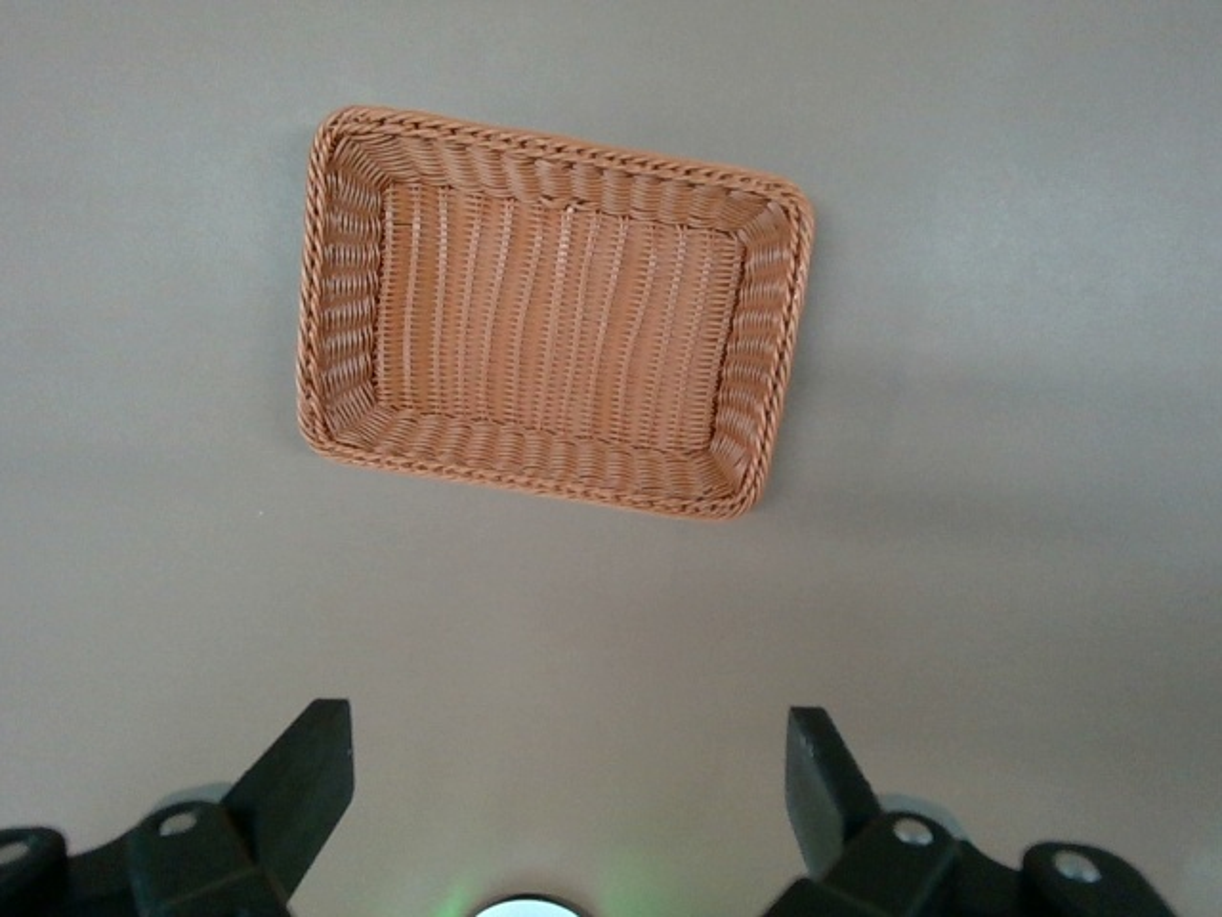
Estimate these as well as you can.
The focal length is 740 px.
Work out how long the brown basket is.
[A] 59 cm
[B] 20 cm
[C] 34 cm
=> C
Across, is the brown basket bigger than 16 cm?
[A] No
[B] Yes
=> B
How far back from the lens is the brown basket?
[A] 57 cm
[B] 28 cm
[C] 40 cm
=> A
